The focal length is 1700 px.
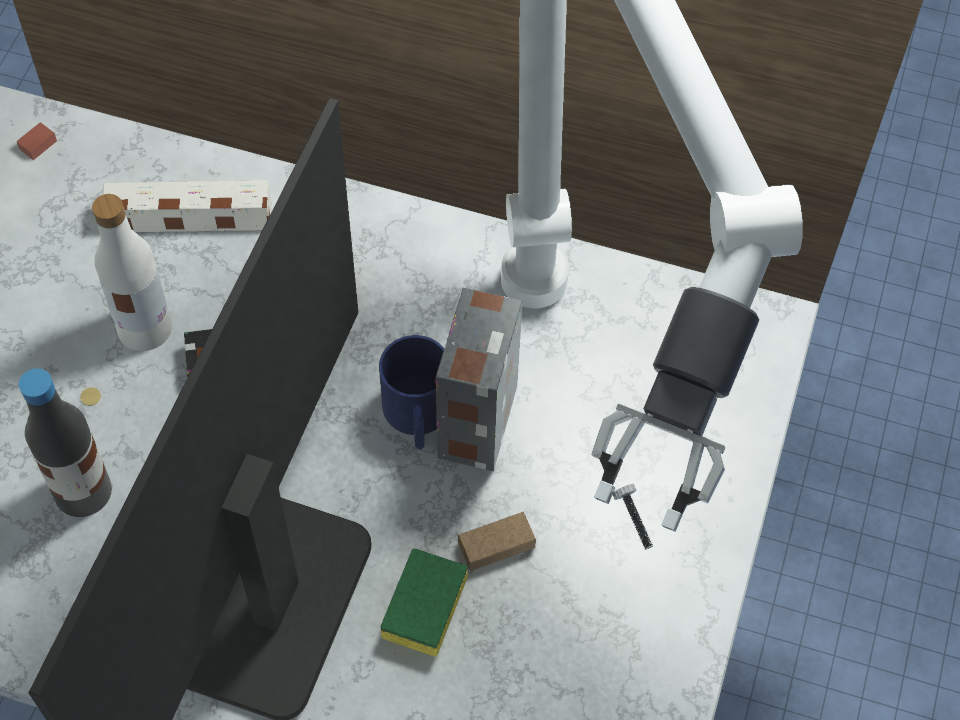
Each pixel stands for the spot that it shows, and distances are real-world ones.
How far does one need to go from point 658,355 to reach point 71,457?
62.0 centimetres

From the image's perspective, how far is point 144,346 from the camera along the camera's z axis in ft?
6.06

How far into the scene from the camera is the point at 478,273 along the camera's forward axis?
6.268 ft

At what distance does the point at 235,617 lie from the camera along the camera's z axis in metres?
1.69

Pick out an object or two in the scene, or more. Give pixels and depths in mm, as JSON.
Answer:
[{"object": "block", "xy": [36, 141], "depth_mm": 1977}, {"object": "bottle", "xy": [63, 448], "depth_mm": 1632}]

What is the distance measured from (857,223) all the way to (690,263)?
0.78 metres

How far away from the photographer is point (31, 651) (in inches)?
66.19

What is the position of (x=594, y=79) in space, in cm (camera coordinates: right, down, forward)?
(13.1, -32.1, 194.4)

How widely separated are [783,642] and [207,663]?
110.2 cm

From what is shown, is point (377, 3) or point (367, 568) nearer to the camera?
point (367, 568)

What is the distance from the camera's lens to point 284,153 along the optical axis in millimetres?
2267

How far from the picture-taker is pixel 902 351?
2.75m

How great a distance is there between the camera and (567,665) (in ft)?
5.51

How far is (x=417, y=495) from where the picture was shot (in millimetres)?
1771

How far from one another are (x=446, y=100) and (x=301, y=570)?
646 mm

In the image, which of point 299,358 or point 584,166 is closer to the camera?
point 299,358

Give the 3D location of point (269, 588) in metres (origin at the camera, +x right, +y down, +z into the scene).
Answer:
(-0.198, 0.215, 1.599)
